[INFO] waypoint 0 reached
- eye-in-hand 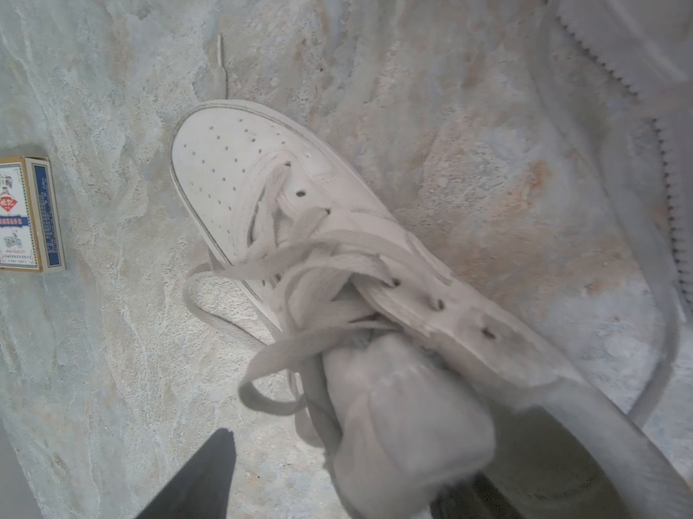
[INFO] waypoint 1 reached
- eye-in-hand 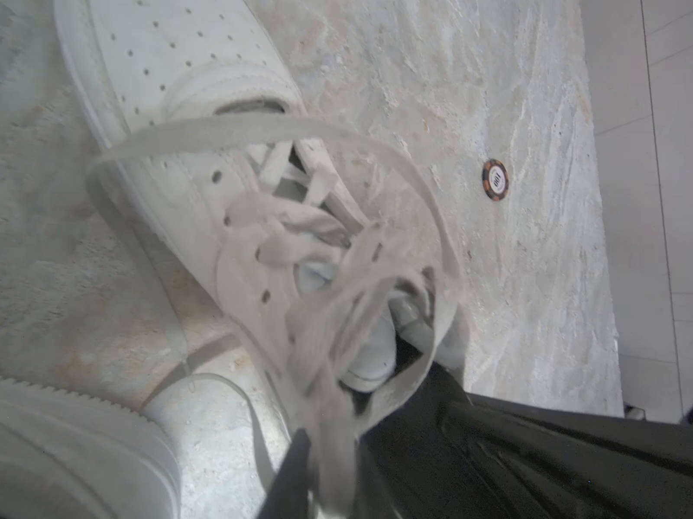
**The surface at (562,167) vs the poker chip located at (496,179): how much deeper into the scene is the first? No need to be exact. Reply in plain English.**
Estimated 80mm.

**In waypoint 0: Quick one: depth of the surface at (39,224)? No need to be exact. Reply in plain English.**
Maybe 221mm.

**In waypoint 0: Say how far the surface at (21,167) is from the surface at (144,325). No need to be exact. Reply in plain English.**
Roughly 147mm.

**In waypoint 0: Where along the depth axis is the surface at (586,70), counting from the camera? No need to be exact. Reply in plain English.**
Approximately 146mm.

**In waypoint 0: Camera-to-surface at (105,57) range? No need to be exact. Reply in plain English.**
It's 199mm away.

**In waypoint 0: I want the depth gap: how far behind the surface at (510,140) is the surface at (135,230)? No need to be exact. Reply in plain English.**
Estimated 59mm.

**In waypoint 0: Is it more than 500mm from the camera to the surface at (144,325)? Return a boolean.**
False

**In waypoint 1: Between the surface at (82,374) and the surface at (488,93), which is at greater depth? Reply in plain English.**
The surface at (488,93), it's more distant.

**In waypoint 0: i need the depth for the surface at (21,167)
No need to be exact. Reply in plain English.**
That's 210mm.

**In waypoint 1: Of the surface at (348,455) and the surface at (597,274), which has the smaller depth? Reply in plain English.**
That's the surface at (348,455).

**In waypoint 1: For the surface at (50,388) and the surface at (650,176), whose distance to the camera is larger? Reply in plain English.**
The surface at (650,176) sits farther back.

